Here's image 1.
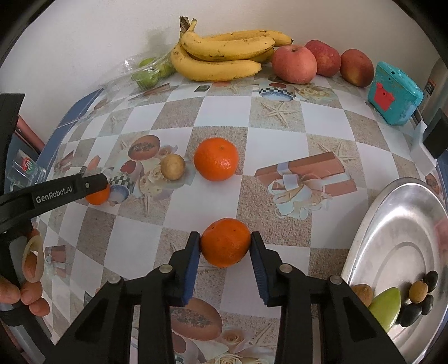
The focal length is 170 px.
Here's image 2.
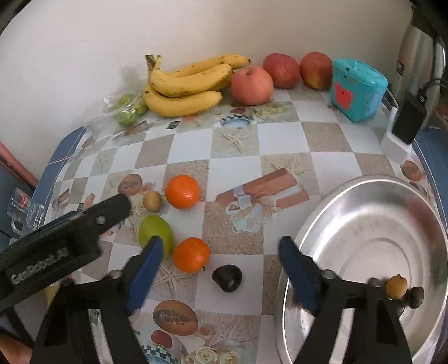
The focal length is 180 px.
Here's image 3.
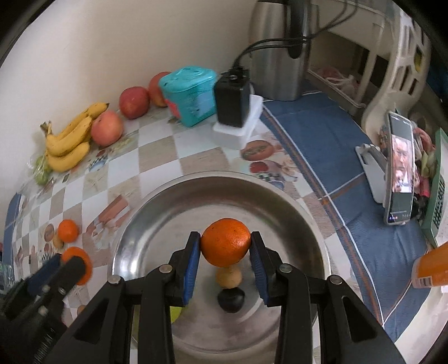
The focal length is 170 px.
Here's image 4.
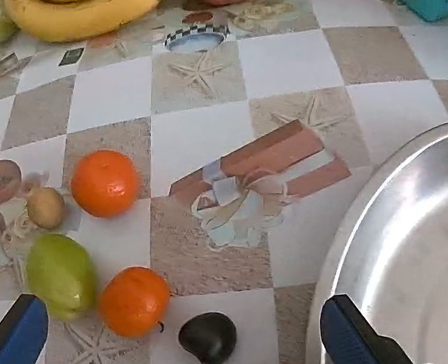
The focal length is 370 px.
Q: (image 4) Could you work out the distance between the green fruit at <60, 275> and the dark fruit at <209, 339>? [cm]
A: 8.0
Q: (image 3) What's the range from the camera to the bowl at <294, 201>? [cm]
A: 16.8
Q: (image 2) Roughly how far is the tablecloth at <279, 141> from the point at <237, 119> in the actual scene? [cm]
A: 8.2
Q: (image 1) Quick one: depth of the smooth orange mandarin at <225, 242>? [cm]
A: 10.5
